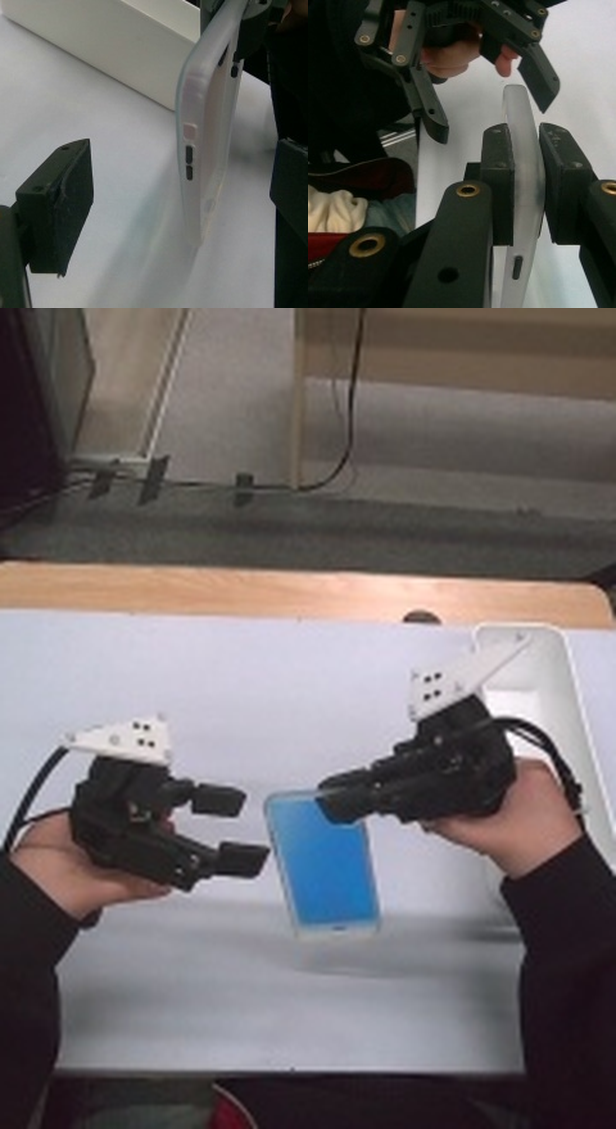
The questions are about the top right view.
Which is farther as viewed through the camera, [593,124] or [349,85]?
[349,85]

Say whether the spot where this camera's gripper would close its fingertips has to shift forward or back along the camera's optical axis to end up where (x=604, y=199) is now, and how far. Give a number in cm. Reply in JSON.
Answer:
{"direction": "back", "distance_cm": 4.5}

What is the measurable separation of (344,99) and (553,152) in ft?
1.00

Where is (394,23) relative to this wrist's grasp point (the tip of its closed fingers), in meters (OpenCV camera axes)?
(-0.070, -0.093, 0.084)

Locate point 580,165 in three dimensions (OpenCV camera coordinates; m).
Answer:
(0.033, 0.003, 0.075)

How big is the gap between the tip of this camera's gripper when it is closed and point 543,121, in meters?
0.23

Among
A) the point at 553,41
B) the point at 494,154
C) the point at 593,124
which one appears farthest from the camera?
the point at 553,41

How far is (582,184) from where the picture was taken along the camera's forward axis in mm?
74

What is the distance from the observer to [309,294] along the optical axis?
0.05 metres

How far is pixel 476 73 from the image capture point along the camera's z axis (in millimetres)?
434

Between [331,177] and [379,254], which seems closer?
[379,254]

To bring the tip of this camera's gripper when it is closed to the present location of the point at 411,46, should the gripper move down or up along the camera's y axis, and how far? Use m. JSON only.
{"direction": "up", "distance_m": 0.067}

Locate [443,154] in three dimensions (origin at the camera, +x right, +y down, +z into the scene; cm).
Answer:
(-2.2, 0.1, 36.3)

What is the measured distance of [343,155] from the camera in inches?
18.84

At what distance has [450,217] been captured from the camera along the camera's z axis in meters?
0.07

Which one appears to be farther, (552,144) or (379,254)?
(552,144)

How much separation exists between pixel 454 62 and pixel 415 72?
76 mm

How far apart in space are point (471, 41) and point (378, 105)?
0.527 ft

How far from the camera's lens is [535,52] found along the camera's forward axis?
0.557 ft

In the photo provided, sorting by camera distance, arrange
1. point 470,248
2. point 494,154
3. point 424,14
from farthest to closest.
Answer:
1. point 424,14
2. point 494,154
3. point 470,248

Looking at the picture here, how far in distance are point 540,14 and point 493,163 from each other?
14.9 centimetres

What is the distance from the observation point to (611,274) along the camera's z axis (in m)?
0.06

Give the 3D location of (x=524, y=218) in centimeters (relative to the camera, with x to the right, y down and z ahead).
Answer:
(2.0, 2.1, 8.7)

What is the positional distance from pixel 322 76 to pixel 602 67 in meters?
0.33

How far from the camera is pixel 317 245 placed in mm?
297

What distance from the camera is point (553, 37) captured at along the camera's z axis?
41.1cm

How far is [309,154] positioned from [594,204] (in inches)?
16.28
